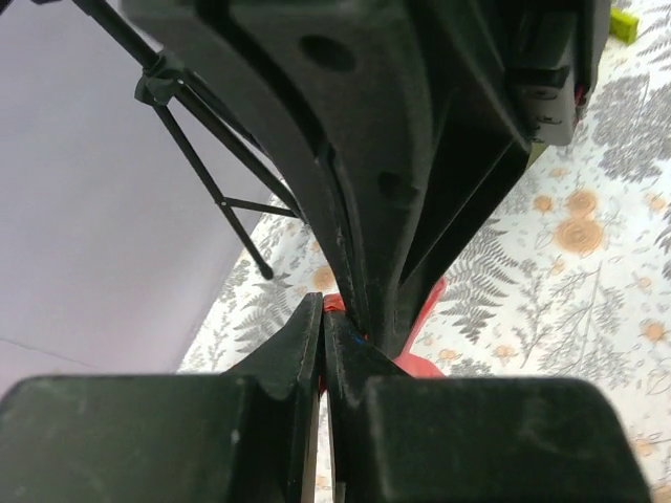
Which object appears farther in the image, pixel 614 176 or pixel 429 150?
pixel 614 176

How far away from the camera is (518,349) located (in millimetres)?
424

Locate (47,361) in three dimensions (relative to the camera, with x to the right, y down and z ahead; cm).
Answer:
(-35.0, 13.2, 50.9)

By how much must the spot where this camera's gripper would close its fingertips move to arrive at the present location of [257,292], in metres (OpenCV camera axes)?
(-0.106, 0.040, 0.485)

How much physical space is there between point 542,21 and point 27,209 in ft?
1.79

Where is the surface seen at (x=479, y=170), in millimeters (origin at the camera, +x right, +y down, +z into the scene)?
(40, -22, 107)

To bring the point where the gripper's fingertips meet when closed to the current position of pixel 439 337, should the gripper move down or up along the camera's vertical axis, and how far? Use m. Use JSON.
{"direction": "down", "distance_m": 0.076}

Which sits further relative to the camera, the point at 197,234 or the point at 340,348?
the point at 197,234

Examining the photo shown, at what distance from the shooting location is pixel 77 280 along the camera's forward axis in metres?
0.52

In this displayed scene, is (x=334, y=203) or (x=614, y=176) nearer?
(x=334, y=203)

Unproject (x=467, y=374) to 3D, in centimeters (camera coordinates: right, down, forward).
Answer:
(14.9, 12.7, 43.7)

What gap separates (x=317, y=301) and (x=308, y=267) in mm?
472

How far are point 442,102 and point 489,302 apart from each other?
1.398 ft

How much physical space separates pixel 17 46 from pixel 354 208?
0.52 meters

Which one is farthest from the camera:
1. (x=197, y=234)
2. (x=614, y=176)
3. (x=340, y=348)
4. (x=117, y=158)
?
(x=197, y=234)

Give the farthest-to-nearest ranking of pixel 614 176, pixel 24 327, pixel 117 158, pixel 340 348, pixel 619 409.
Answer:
pixel 117 158
pixel 24 327
pixel 614 176
pixel 619 409
pixel 340 348

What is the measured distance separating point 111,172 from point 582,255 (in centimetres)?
56.9

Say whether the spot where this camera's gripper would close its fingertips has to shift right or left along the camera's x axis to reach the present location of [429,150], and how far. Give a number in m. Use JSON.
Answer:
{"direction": "right", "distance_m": 0.019}

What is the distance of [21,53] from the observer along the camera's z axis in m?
0.44

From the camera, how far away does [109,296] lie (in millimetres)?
554

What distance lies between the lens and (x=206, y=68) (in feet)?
0.24

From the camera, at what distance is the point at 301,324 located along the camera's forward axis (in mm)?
111

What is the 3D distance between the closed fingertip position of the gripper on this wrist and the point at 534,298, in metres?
0.37

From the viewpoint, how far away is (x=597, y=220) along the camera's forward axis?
44.3 cm

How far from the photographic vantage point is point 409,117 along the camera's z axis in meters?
0.06

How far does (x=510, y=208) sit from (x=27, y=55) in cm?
57.2

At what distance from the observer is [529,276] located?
45.1cm
